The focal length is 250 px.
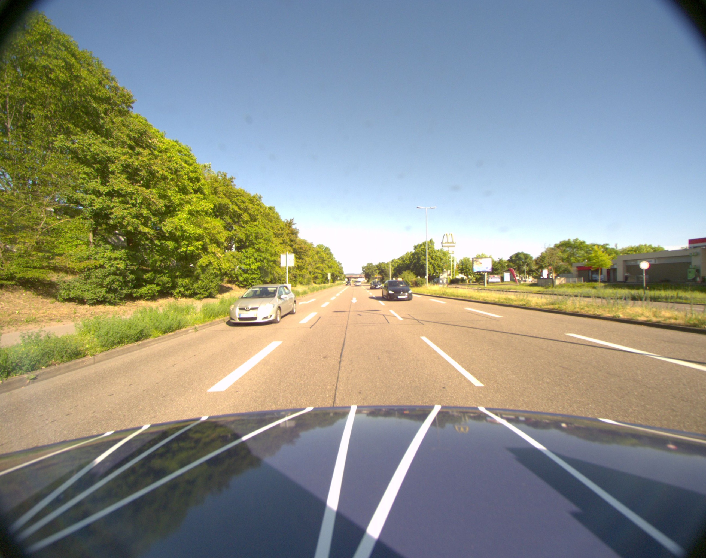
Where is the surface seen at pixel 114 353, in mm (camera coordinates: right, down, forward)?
(-5536, 1643, 5713)

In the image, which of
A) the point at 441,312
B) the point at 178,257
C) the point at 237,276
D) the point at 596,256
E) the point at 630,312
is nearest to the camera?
the point at 630,312

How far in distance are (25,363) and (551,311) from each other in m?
15.3

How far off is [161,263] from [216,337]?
8.05m

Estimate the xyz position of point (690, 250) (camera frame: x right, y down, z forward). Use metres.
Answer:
(41.46, -3.88, 30.57)

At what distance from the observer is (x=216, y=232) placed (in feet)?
55.8

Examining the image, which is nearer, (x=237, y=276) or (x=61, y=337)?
(x=61, y=337)

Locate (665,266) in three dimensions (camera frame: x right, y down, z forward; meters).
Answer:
(41.99, -2.08, 33.46)

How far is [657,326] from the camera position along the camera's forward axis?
7112mm

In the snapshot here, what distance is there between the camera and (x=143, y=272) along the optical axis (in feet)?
42.1

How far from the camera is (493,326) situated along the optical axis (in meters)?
8.34

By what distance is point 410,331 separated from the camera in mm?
7901

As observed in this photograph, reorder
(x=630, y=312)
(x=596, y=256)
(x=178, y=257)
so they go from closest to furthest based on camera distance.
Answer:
1. (x=630, y=312)
2. (x=178, y=257)
3. (x=596, y=256)

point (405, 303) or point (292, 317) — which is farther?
point (405, 303)

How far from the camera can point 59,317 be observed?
8.63 meters

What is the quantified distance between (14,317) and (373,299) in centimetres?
1742

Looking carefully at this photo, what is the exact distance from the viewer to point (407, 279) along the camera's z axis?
34.1m

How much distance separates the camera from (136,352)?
20.1 feet

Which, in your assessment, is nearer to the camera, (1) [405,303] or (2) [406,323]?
(2) [406,323]

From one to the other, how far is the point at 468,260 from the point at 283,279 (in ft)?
190

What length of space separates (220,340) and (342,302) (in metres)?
11.3

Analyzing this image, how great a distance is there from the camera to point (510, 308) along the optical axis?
40.8ft

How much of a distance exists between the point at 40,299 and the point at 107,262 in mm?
2358
